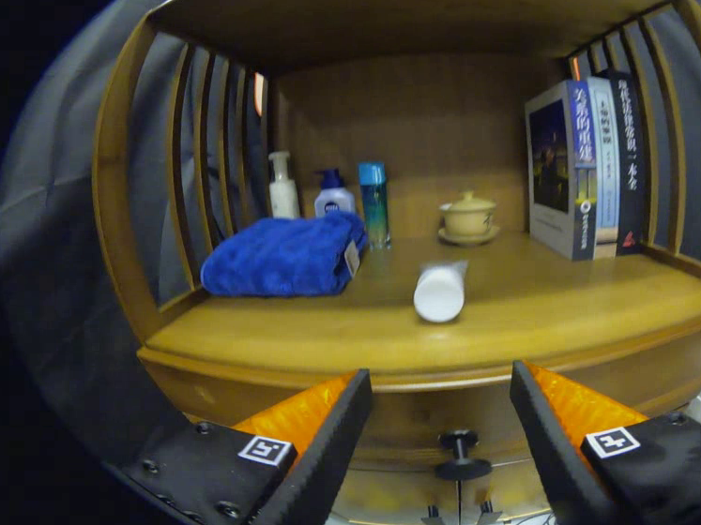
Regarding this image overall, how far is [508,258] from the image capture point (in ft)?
1.19

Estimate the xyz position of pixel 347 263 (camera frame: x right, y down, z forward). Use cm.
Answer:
(-0.4, 0.2, 37.6)

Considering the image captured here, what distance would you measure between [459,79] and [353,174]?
0.28 m

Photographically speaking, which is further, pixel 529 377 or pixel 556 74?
pixel 556 74

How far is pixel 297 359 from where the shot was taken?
231mm

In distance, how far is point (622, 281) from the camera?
0.23m

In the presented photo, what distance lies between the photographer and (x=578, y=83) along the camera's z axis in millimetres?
226

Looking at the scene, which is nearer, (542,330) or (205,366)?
(542,330)

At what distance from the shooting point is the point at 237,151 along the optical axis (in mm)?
441

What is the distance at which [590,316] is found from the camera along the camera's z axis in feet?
0.63

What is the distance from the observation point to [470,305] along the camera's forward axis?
26.4 cm

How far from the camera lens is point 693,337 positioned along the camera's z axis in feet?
0.38

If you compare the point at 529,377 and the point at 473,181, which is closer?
the point at 529,377

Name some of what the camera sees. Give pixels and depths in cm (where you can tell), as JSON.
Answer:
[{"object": "blue towel", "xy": [284, 255], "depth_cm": 34.2}, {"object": "white tube", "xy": [440, 292], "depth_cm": 23.7}, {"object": "drawer knob", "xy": [459, 454]}, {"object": "countertop", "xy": [580, 313], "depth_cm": 20.2}, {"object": "cabinet", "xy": [430, 426]}]

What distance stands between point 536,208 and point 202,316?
1.664ft

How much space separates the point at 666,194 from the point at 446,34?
43.5 cm

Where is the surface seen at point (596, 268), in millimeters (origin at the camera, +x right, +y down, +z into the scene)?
(277, 11, 270)

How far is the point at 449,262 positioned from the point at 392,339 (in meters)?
0.19
